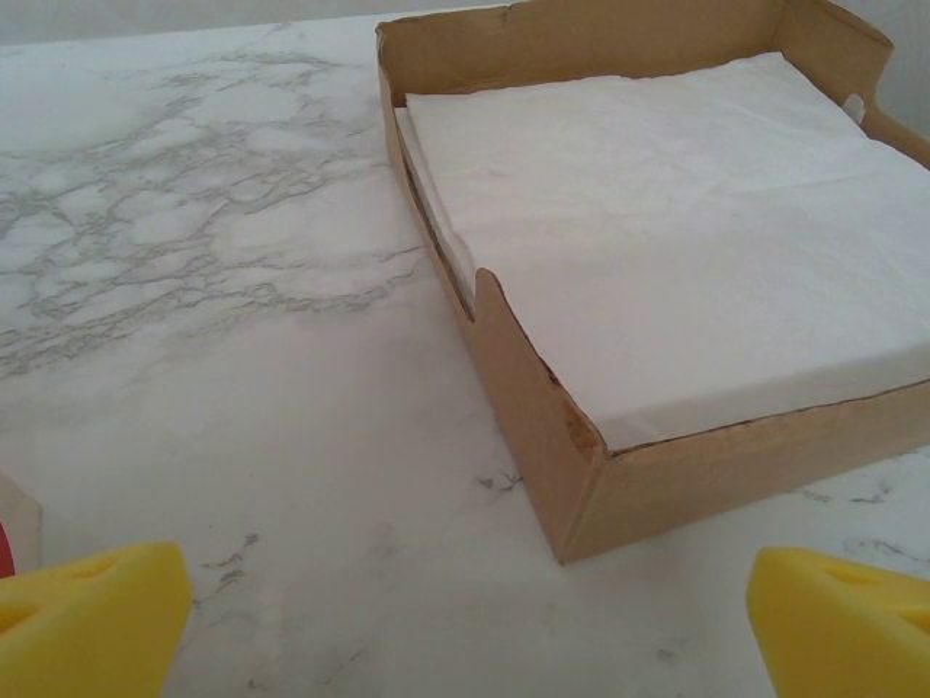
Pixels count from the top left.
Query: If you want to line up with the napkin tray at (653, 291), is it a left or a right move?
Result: Right.
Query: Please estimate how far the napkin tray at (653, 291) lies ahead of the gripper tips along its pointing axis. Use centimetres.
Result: 11cm.
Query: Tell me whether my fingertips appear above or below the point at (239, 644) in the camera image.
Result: Above.
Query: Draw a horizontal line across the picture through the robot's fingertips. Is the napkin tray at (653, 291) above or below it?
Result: Above.
